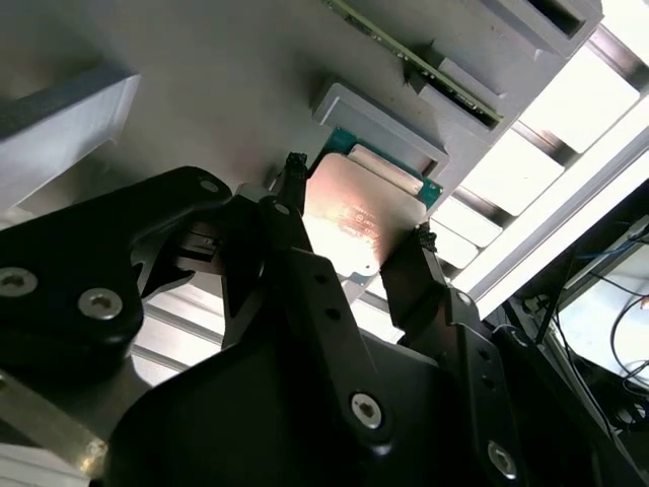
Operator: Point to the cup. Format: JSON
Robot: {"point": null}
Operator: Which one's nearer, the point at x=304, y=41 or the point at x=93, y=415? Format: JSON
Robot: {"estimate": "point at x=93, y=415"}
Operator: Can the camera see the cpu right now? Format: JSON
Robot: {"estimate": true}
Operator: Please determine whether the point at x=458, y=286 is closer to the camera than the point at x=265, y=358. Format: JSON
Robot: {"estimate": false}
Operator: Give a pixel on a fixture pocket, and its distance along the optical axis in mm. Format: JSON
Robot: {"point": [379, 123], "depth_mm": 158}
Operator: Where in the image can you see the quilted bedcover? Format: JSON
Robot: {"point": null}
